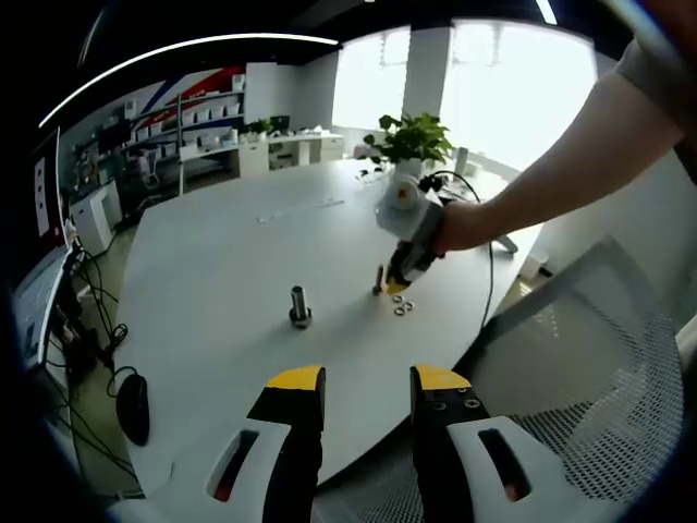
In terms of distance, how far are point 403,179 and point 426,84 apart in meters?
2.976

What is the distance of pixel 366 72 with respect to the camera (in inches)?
113.10

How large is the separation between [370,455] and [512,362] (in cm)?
26.0

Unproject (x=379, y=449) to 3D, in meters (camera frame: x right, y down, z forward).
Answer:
(0.018, 0.214, 0.208)

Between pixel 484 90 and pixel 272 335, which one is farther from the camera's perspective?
pixel 484 90

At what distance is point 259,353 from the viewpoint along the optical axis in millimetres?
287

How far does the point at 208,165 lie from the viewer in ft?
12.856

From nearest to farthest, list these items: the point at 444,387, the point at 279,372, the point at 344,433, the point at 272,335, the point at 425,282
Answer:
the point at 444,387
the point at 344,433
the point at 279,372
the point at 272,335
the point at 425,282

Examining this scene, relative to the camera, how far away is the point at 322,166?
1214 mm

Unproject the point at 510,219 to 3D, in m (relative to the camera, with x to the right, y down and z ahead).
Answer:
(0.171, -0.055, 0.229)

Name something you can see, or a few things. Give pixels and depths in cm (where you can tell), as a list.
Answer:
- white table [229,251]: 47.5 cm
- ceiling light strip [240,36]

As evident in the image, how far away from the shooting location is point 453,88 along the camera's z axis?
6.583 feet

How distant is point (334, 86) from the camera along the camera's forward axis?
3433 mm

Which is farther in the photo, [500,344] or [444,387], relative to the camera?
[500,344]

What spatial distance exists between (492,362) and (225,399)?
38.8 centimetres

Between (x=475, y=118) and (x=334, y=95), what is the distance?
2.861m

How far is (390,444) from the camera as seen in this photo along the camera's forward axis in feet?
0.704

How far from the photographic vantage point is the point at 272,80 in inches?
148.26
